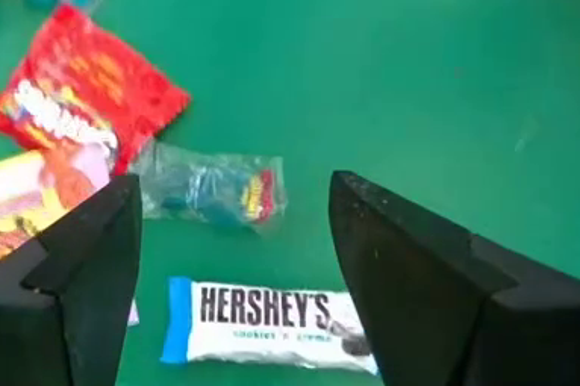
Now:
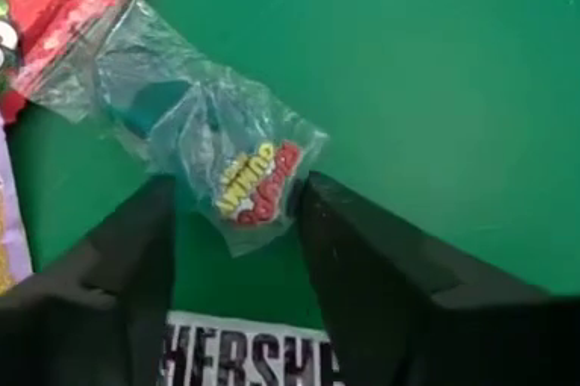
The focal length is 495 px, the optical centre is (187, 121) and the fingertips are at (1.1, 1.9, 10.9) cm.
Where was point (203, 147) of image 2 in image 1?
[225, 195]
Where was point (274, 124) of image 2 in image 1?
[252, 166]
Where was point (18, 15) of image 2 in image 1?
[117, 130]
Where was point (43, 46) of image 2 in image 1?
[129, 147]
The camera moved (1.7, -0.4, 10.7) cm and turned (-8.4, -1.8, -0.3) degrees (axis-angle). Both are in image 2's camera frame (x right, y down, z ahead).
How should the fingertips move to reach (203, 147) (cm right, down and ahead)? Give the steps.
In image 1: (225, 195)
Lens distortion: small, but the parallax is too slight for a reliable depth
Depth by eye ≈ 10.6 cm
Right of the camera = (x - centre x) · depth / focal length = (203 - 187) · 10.6 / 495 = 0.3 cm
Down from the camera = (y - centre y) · depth / focal length = (147 - 121) · 10.6 / 495 = 0.6 cm
Offset = (right, down, depth) - fingertips = (0.3, 0.6, 10.6) - (1.1, 1.9, 10.9) = (-0.8, -1.3, -0.3) cm
Would closing now pinch that exact spot? maybe
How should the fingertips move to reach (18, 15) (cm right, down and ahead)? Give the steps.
In image 1: (117, 130)
Lens distortion: small
With the camera's turn undone = (117, 130) rotated by (8.4, 1.8, 0.3) degrees = (132, 57)
Parallax in x = 132 - 18 = 114 px
Pixels from centre = 132 - 187 = -55 px
Depth = (focal length · move right - pixels from centre · move ahead) / parallax = (495 · 1.7 - (-55) · 10.7) / 114 = (841.5 - (-588.5)) / 114 = 1430 / 114 = 12.5 cm
Right of the camera = (x - centre x) · depth / focal length = (18 - 187) · 12.5 / 495 = -4.3 cm
Down from the camera = (y - centre y) · depth / focal length = (15 - 121) · 12.5 / 495 = -2.7 cm
Offset = (right, down, depth) - fingertips = (-4.3, -2.7, 12.5) - (1.1, 1.9, 10.9) = (-5.4, -4.6, 1.6) cm
Would closing now pinch that exact spot? no
